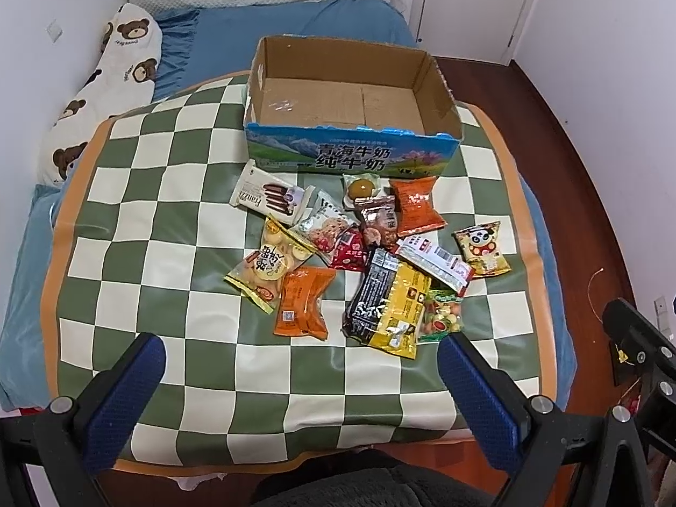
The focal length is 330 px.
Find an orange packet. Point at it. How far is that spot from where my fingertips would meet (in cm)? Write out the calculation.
Where the fingertips would meet: pixel (299, 322), depth ~ 13.1 cm
Orange packet: pixel (303, 301), depth ~ 43.0 cm
Forward = object depth - fingertip depth = 43.0 - 13.1 = 29.9 cm
Right of the fingertips ~ 0.4 cm
Down from the fingertips ~ 5.1 cm
Distance = sqrt(forward**2 + right**2 + down**2) = sqrt(29.9**2 + 0.4**2 + 5.1**2) = 30.3 cm
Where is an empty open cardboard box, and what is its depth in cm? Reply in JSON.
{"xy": [351, 103], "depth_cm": 55.2}
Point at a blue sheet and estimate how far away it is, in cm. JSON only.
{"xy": [287, 17], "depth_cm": 130.7}
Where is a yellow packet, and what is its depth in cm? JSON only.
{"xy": [400, 308], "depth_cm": 42.4}
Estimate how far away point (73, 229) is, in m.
0.451
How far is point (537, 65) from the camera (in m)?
1.559
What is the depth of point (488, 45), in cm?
171.6
